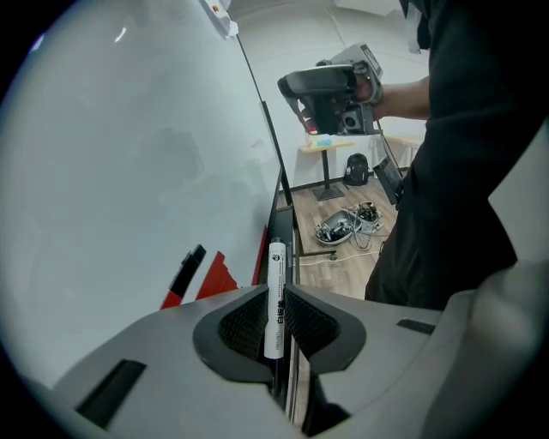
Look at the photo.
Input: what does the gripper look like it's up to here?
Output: It seems to be picking up or placing a white marker-like stick at the whiteboard's tray.
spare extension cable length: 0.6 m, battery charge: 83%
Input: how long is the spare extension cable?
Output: 0.6 m
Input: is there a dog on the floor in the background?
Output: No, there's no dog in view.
Input: Give an estimate of the distance between the surface at column 308, row 190 and the spot at pixel column 276, row 267.
Output: approximately 80.6 inches
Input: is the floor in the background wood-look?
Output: Yes, it has a wood-look finish.
